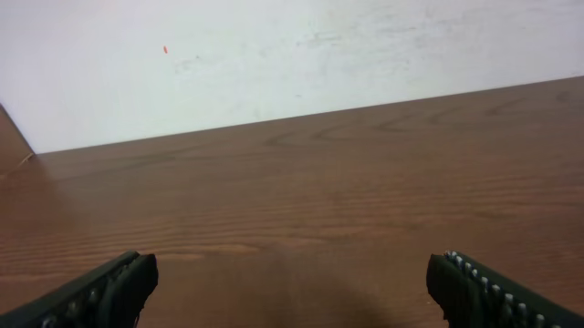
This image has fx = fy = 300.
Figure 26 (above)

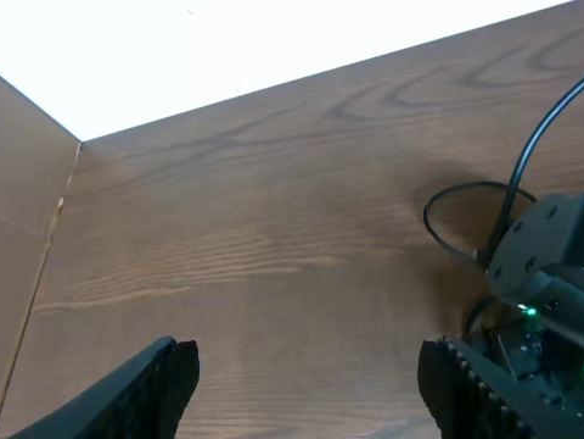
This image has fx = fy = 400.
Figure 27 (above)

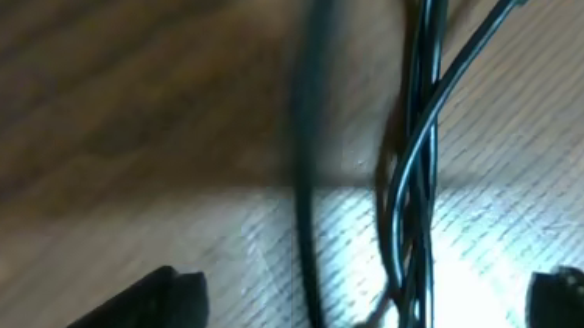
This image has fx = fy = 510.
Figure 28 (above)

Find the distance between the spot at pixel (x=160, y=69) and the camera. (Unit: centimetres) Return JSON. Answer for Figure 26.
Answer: {"result_cm": 56.3}
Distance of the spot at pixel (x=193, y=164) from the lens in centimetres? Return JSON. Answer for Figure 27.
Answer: {"result_cm": 67.5}
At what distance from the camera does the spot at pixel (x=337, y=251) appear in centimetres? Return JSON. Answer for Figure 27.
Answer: {"result_cm": 51.0}
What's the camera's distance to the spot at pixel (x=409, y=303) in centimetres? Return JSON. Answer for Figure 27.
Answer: {"result_cm": 44.9}
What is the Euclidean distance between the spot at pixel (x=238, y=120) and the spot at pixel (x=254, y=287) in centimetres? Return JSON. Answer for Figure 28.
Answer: {"result_cm": 4.8}
